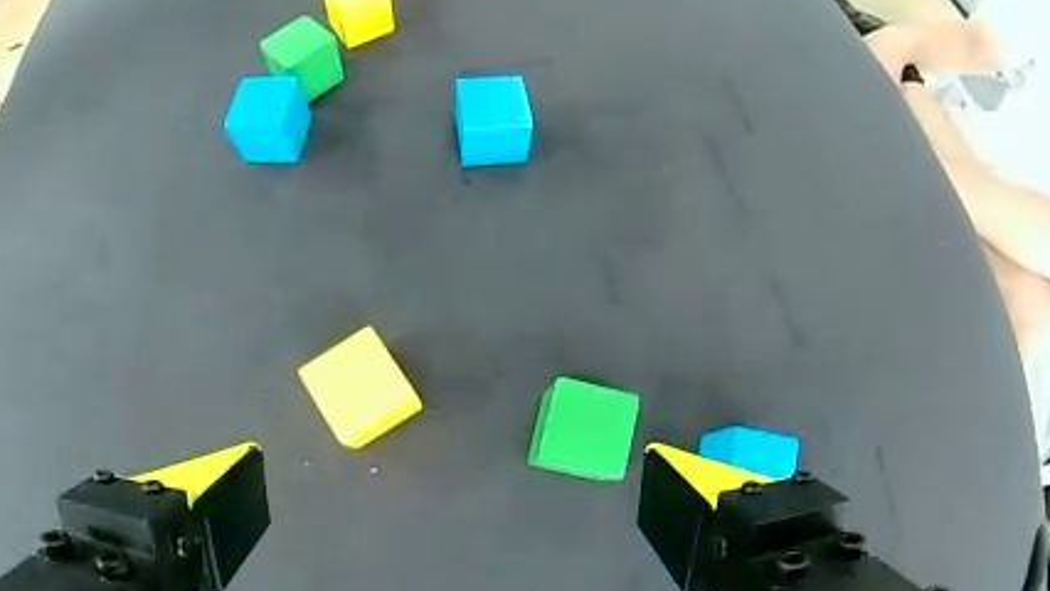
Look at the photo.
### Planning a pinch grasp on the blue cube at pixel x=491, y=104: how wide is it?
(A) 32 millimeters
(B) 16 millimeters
A

